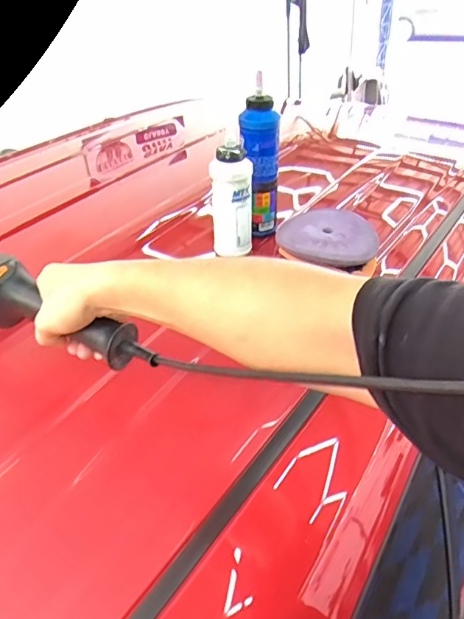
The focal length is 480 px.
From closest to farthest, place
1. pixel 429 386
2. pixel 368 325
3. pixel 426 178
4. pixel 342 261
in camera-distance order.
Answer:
pixel 429 386
pixel 368 325
pixel 342 261
pixel 426 178

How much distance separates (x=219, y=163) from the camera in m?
0.67

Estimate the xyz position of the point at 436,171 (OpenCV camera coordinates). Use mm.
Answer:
(790, -533, 1847)

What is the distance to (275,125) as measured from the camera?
0.71m

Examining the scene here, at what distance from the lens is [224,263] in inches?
14.44

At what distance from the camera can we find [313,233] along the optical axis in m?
0.71

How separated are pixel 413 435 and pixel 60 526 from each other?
0.56 meters

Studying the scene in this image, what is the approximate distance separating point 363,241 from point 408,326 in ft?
1.50

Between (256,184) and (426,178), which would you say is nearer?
(256,184)

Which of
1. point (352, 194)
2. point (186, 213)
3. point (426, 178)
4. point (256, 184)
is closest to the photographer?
point (256, 184)

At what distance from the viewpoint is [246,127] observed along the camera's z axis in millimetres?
717

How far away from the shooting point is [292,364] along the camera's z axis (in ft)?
1.10

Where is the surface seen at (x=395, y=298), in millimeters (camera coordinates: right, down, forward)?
(96, -7, 283)

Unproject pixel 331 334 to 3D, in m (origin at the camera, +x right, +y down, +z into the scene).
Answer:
(0.065, 0.016, 0.312)

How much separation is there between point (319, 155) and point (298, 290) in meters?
2.60

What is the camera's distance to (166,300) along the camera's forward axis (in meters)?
0.39

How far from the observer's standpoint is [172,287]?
0.38 meters

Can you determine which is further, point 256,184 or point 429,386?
point 256,184

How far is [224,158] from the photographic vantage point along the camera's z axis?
67.1cm

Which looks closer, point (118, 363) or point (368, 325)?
point (368, 325)

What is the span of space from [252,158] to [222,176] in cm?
7.0

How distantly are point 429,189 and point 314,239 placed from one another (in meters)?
1.64

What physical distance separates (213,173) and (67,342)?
33.0cm
